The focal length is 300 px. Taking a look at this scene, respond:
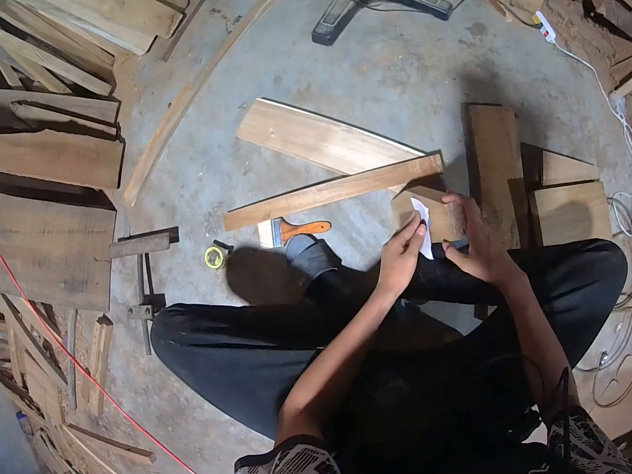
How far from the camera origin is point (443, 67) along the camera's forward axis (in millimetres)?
727

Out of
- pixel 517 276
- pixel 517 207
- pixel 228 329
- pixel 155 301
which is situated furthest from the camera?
pixel 155 301

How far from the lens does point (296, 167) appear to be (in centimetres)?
77.1

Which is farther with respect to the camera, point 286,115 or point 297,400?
point 286,115

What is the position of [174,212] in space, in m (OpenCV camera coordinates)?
(-0.426, -0.069, 0.822)

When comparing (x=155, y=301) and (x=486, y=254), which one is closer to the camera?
(x=486, y=254)

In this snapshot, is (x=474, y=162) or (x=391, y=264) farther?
(x=474, y=162)

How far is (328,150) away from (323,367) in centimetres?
52.2

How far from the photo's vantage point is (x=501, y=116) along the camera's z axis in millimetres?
679

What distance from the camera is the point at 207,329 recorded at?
45.0cm

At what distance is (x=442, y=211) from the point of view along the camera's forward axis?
43.2 centimetres

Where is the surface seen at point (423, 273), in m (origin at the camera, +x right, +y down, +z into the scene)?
(0.221, 0.077, 0.593)

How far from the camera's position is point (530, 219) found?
2.078ft

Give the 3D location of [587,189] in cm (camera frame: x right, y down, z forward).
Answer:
(72.3, -12.4, 55.1)

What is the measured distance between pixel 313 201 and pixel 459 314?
46.8 centimetres

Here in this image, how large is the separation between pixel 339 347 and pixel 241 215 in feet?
1.51

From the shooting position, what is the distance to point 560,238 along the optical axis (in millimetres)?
579

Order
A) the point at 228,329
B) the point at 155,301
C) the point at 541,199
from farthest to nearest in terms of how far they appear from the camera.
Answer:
the point at 155,301
the point at 541,199
the point at 228,329

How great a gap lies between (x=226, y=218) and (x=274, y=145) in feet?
0.76

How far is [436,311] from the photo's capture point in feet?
2.29

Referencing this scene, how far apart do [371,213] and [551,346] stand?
0.52m

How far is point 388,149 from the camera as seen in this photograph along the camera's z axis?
2.331 feet

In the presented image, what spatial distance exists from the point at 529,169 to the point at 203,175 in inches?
35.92
